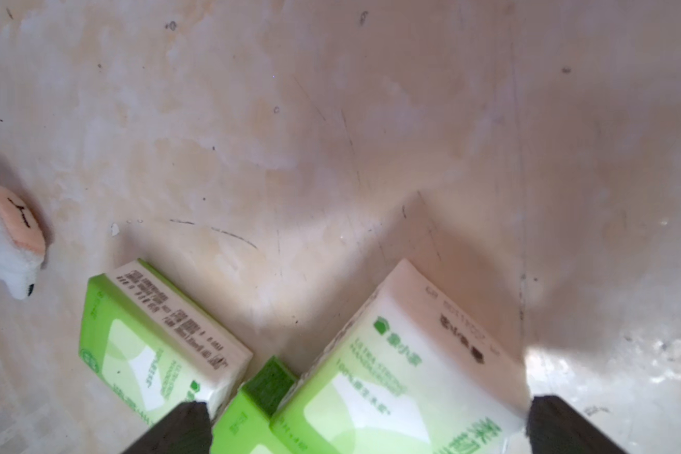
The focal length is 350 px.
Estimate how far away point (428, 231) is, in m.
0.117
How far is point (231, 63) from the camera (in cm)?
12.8
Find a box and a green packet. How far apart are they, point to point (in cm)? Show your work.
Box: pixel (411, 396), depth ≈ 10.1 cm
Green packet: pixel (162, 353), depth ≈ 14.4 cm
Offset in the image plane ≈ 9.7 cm
Depth offset = 14.4 - 10.1 = 4.3 cm
Total distance = √(offset in the image plane² + depth offset²) = √(9.7² + 4.3²) = 10.6 cm
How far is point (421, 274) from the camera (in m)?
0.120
